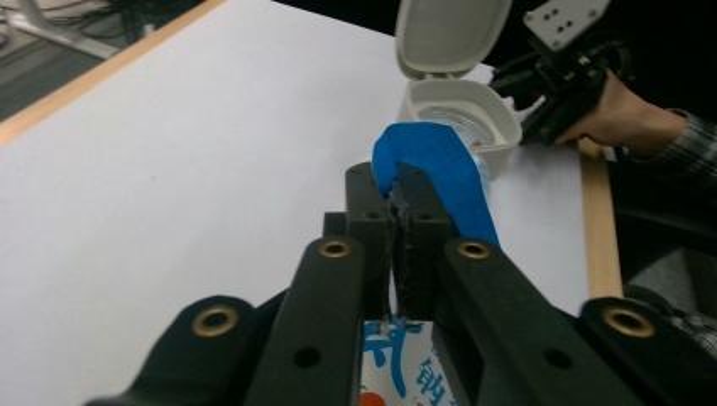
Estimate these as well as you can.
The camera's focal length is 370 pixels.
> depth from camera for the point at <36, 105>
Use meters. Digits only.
0.357
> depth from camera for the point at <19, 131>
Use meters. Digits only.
0.330
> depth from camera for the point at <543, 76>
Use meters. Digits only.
0.348
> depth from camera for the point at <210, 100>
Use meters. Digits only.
0.379
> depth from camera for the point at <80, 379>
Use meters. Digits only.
0.212
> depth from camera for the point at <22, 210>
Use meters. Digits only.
0.276
